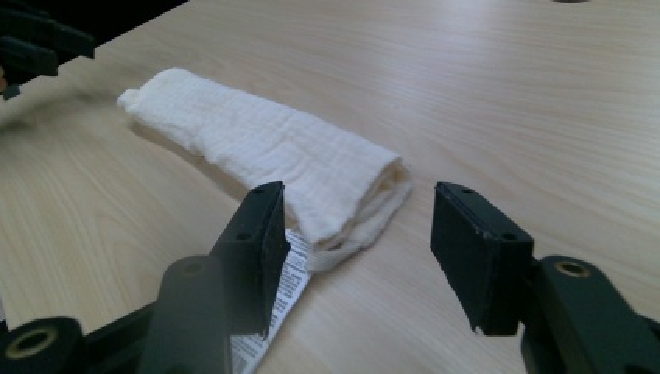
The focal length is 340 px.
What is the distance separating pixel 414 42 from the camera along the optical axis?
325 mm

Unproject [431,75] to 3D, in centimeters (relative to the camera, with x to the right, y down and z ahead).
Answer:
(8.6, -9.3, 28.2)

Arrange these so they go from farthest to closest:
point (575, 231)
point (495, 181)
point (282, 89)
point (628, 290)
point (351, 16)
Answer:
point (351, 16) → point (282, 89) → point (495, 181) → point (575, 231) → point (628, 290)

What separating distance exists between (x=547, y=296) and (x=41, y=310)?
25.9cm

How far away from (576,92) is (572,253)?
5.27 inches

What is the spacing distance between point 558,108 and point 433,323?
0.572 ft

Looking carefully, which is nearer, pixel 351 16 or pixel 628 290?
pixel 628 290

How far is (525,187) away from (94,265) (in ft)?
0.88

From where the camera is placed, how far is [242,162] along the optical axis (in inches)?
8.97

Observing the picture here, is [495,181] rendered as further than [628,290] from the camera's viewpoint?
Yes

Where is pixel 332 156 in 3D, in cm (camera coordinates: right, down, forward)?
(0.2, -1.8, 21.0)

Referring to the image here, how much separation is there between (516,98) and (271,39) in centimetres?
28.0

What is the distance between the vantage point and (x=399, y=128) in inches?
9.65

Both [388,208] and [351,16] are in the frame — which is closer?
[388,208]

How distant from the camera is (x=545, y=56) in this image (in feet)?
0.88

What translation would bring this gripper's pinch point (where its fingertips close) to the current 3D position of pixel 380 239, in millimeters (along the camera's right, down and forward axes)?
(19, 22, 73)

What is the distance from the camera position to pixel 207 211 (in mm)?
228

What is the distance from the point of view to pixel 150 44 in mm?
481

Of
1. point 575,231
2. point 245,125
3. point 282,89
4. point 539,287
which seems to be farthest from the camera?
point 282,89

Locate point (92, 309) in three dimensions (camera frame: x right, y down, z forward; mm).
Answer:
(-137, 71, 194)

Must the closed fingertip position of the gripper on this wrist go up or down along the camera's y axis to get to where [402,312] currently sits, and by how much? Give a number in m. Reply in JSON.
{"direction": "down", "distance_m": 0.052}

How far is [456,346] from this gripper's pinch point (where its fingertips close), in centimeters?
8.2

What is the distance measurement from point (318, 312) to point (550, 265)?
4.71 inches

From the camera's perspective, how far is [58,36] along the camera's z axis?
36.2 centimetres

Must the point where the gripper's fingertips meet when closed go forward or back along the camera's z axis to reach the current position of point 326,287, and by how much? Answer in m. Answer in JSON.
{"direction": "forward", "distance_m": 0.061}

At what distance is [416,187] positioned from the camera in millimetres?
205

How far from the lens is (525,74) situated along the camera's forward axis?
259 millimetres
